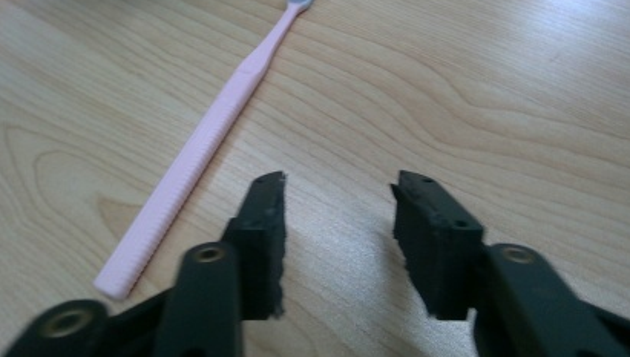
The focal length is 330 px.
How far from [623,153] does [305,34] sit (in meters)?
0.147

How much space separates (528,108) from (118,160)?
178 millimetres

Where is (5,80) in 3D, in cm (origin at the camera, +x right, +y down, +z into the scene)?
(-16.0, -5.1, 16.9)

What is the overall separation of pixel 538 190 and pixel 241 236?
0.114 m

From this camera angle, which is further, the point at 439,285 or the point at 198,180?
the point at 198,180

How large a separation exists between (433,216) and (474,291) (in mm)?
18

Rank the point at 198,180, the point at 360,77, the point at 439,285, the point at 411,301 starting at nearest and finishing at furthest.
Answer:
the point at 439,285
the point at 411,301
the point at 198,180
the point at 360,77

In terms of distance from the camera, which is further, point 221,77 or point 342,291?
point 221,77

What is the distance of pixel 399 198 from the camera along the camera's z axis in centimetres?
9.3

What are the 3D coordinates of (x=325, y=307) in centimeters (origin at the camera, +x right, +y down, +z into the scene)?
(0.4, 4.3, 11.0)

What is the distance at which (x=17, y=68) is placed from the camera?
0.569ft

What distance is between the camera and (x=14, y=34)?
18.7 cm

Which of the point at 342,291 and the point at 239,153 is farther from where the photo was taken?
the point at 239,153

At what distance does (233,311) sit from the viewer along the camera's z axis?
0.173 ft

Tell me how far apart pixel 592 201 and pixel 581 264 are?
0.085 feet

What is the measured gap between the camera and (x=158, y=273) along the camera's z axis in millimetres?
119

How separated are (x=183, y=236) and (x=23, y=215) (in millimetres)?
69

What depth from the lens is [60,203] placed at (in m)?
0.134

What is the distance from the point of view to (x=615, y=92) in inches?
5.67

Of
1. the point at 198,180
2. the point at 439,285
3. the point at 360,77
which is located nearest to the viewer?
the point at 439,285

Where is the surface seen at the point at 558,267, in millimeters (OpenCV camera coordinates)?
(82, 30, 112)

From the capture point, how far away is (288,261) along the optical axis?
0.118 metres

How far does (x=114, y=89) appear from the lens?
6.38 inches
